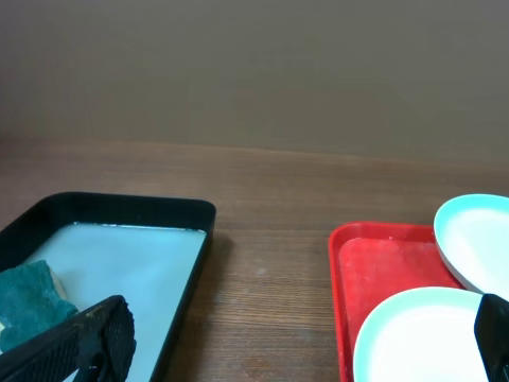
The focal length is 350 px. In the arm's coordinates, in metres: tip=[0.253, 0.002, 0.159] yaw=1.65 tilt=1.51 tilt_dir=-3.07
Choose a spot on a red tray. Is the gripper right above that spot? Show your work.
Red tray: at (385, 259)
Where the gripper would land: below the picture
Error right in the picture ≈ 0.103 m
Error up in the picture ≈ 0.226 m
Picture right, in the arm's axes = (cos(yaw), sin(yaw)) = (cos(1.65), sin(1.65)) = (-0.079, 0.997)
Picture up, in the arm's axes = (-sin(yaw), cos(yaw)) = (-0.997, -0.079)
Move = error right × picture right + error up × picture up = 0.103 × (-0.079, 0.997) + 0.226 × (-0.997, -0.079) = (-0.233, 0.085) m
Goal = tip + move = (0.253, 0.002) + (-0.233, 0.085) = (0.020, 0.087) m
Length of the move = √((-0.233)² + 0.085²) = 0.248 m
Lined up (within 0.02 m)? 0.248 ≥ 0.02, so no
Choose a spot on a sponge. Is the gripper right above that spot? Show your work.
Sponge: at (20, 301)
Where the gripper would land: below the picture
Error right in the picture ≈ -0.202 m
Error up in the picture ≈ 0.115 m
Picture right, in the arm's axes = (cos(yaw), sin(yaw)) = (cos(1.65), sin(1.65)) = (-0.079, 0.997)
Picture up, in the arm's axes = (-sin(yaw), cos(yaw)) = (-0.997, -0.079)
Move = error right × picture right + error up × picture up = -0.202 × (-0.079, 0.997) + 0.115 × (-0.997, -0.079) = (-0.099, -0.210) m
Goal = tip + move = (0.253, 0.002) + (-0.099, -0.210) = (0.154, -0.208) m
Length of the move = √((-0.099)² + (-0.210)²) = 0.232 m
Lined up (within 0.02 m)? 0.232 ≥ 0.02, so no
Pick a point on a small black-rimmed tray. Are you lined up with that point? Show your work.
Small black-rimmed tray: at (121, 244)
Where the gripper would land: below the picture
Error right in the picture ≈ -0.181 m
Error up in the picture ≈ 0.223 m
Picture right, in the arm's axes = (cos(yaw), sin(yaw)) = (cos(1.65), sin(1.65)) = (-0.079, 0.997)
Picture up, in the arm's axes = (-sin(yaw), cos(yaw)) = (-0.997, -0.079)
Move = error right × picture right + error up × picture up = -0.181 × (-0.079, 0.997) + 0.223 × (-0.997, -0.079) = (-0.208, -0.198) m
Goal = tip + move = (0.253, 0.002) + (-0.208, -0.198) = (0.045, -0.196) m
Length of the move = √((-0.208)² + (-0.198)²) = 0.287 m
Lined up (within 0.02 m)? 0.287 ≥ 0.02, so no
